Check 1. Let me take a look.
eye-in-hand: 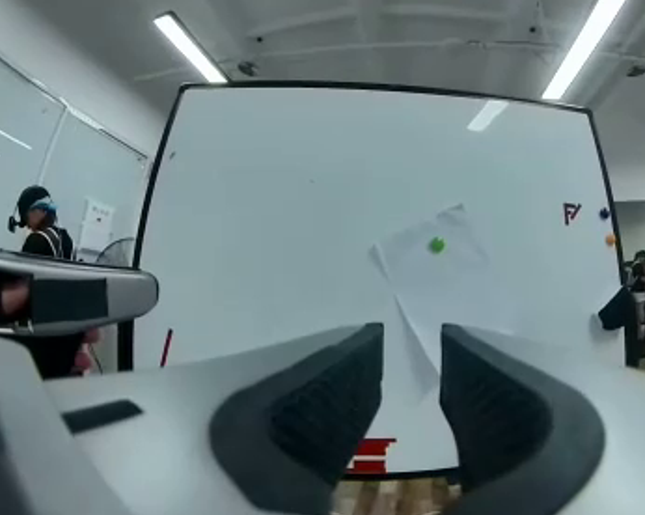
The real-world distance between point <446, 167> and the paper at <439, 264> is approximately 0.23 m.
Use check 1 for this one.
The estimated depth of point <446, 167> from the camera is 0.58 m.
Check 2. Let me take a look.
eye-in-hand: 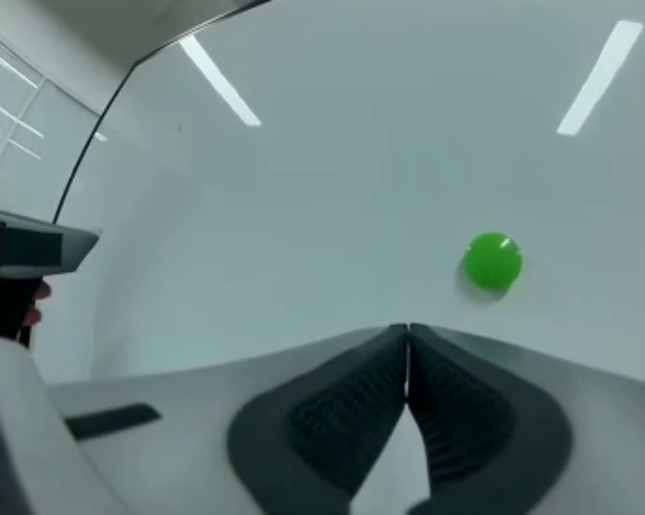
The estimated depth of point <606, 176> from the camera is 0.10 m.
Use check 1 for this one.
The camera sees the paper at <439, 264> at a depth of 0.57 m.
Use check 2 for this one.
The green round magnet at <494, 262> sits 0.13 m from the camera.
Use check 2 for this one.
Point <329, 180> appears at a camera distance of 0.19 m.
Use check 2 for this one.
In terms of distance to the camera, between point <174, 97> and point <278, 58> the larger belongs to point <174, 97>.
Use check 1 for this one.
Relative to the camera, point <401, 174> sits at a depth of 0.60 m.
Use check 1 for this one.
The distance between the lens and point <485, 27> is 2.00 m.
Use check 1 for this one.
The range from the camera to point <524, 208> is 0.54 m.
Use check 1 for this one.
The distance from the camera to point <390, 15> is 2.22 m.
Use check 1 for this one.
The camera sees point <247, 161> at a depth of 0.66 m.
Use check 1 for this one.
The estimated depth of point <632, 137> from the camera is 2.37 m.
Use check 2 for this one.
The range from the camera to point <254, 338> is 0.19 m.
